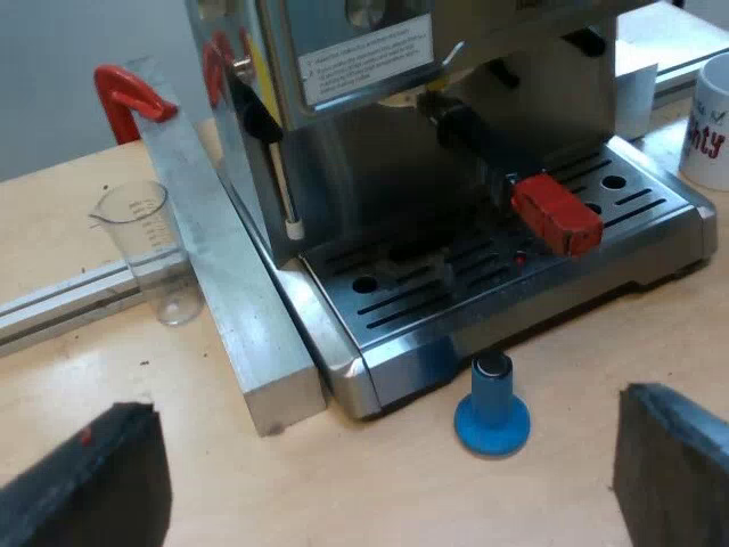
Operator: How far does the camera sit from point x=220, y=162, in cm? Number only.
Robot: 65.3
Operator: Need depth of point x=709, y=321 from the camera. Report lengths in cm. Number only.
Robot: 51.9
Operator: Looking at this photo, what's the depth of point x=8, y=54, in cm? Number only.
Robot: 88.3
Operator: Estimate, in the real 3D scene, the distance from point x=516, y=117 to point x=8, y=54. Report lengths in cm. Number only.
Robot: 68.6
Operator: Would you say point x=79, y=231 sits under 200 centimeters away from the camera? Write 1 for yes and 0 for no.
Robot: 1
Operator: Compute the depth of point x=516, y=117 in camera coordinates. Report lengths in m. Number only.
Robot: 0.552
